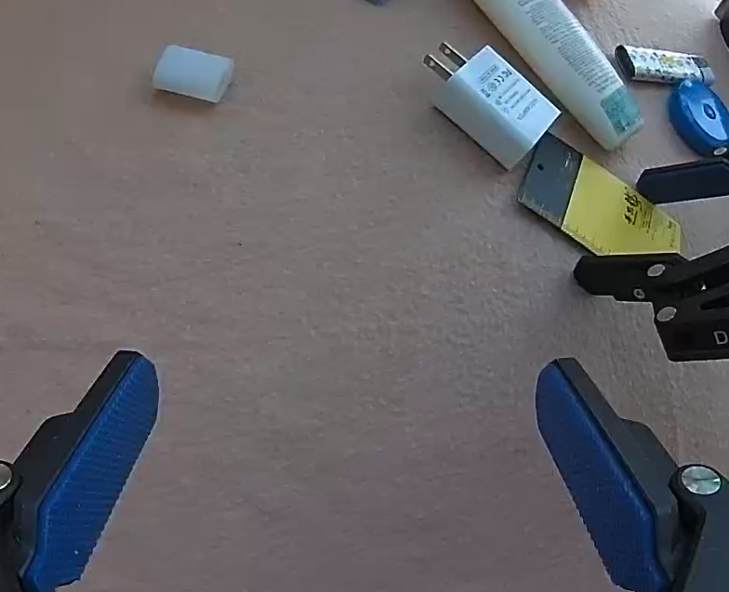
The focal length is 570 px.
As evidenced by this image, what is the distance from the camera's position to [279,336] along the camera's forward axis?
199 millimetres

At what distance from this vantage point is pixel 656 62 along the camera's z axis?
28.6cm

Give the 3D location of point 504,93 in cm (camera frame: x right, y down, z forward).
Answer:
(6.1, -8.5, 22.9)

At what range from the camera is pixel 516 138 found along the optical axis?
226mm

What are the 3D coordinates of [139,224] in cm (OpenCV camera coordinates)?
(-8.2, -2.4, 19.7)

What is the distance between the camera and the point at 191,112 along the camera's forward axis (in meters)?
0.214

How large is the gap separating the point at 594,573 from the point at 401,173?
0.186 metres

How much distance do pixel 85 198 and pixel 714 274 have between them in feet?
0.753

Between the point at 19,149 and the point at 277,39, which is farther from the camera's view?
the point at 277,39

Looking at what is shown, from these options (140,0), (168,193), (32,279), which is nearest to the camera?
(32,279)

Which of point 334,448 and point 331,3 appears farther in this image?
point 331,3

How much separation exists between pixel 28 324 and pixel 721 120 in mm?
367

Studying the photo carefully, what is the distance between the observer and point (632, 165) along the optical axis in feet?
0.876

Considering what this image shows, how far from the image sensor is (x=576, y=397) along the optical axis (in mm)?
100

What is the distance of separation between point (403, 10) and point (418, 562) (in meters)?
0.247

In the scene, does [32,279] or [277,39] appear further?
[277,39]

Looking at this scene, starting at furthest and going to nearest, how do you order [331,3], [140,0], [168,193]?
[331,3], [140,0], [168,193]

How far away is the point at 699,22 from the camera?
334 millimetres

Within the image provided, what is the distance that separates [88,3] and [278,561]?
0.809 ft

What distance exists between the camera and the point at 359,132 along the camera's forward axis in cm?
23.1

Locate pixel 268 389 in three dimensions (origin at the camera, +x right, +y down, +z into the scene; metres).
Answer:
(-0.033, 0.033, 0.193)

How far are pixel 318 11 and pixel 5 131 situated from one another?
154 mm

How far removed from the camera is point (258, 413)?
19.0cm
